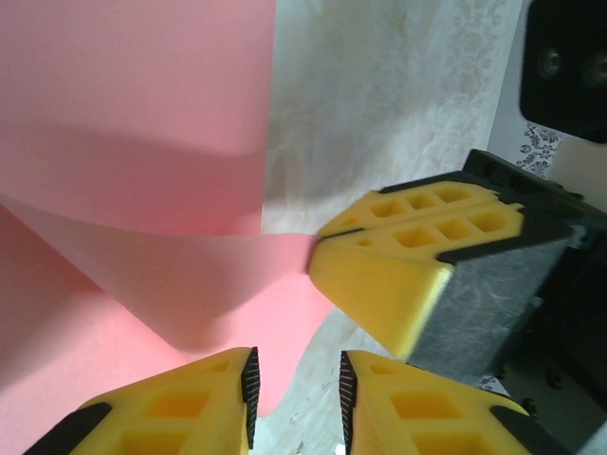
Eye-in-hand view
Can you see whether the point at column 570, row 74 or the point at column 242, row 356 is farther from the camera? the point at column 570, row 74
From where this photo was taken, how far away is the point at column 168, row 75? Round it. 4 in
If you stretched a string from the point at column 242, row 24 straight to the point at column 390, row 142, how long would it be? Round it. 6 in
Okay, the point at column 242, row 24 versus the point at column 390, row 142: which one's closer to the camera? the point at column 242, row 24
What distance separates the point at column 77, row 352 from the camera? Round it. 4 in
I need to know if the point at column 580, row 117 is closer than 2 in to the camera. Reply YES or NO. NO
